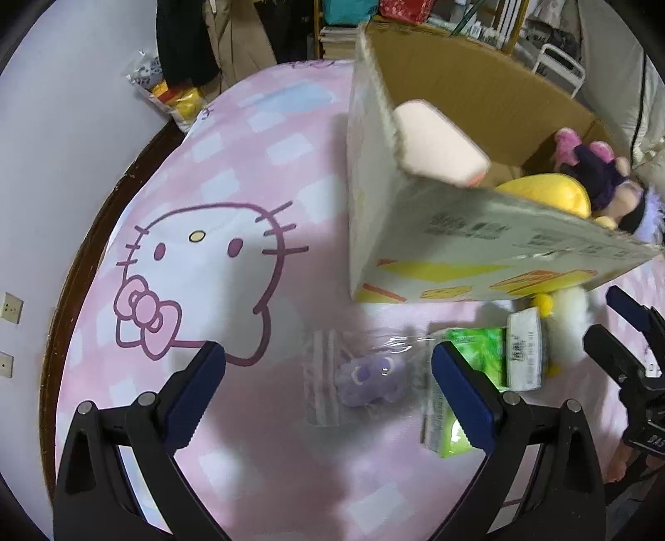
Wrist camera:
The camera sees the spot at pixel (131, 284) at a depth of 16.5 centimeters.
